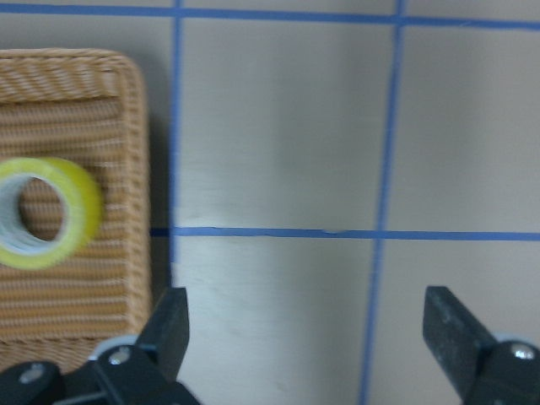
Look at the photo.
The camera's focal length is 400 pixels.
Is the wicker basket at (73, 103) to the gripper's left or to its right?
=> That's left.
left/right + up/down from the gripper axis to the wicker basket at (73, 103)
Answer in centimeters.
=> Move 23.0 cm left and 8.6 cm up.
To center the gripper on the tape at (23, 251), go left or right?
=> Looks like left.
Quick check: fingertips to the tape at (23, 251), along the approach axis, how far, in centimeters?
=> 22.3 cm from the fingertips.
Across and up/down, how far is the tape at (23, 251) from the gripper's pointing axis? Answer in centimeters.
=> Shift 27.2 cm left and 6.0 cm down.
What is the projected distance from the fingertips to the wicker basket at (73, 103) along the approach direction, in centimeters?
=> Looks like 27.1 cm.
